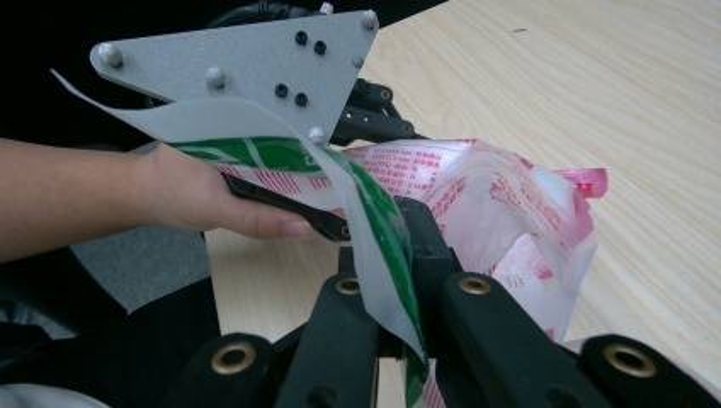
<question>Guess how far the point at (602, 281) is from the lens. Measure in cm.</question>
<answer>23.4 centimetres</answer>
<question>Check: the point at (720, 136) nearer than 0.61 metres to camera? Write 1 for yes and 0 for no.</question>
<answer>1</answer>
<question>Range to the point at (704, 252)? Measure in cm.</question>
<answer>23.3 centimetres</answer>
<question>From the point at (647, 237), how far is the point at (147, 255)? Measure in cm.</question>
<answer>123.5 centimetres</answer>
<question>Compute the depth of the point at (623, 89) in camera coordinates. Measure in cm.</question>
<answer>32.5 centimetres</answer>
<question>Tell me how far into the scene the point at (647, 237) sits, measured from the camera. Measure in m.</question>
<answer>0.245 metres</answer>
